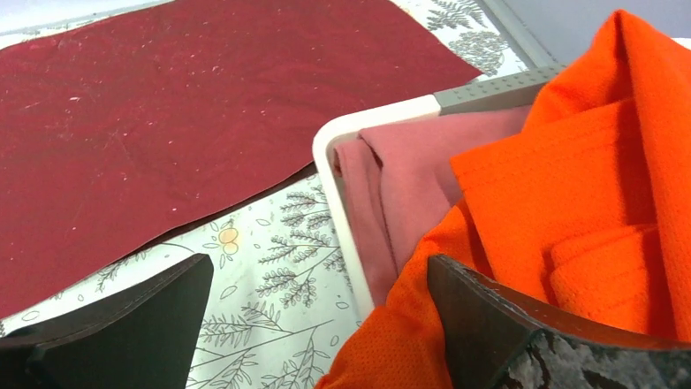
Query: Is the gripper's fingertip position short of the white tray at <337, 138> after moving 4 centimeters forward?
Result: Yes
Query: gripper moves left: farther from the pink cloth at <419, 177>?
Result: Yes
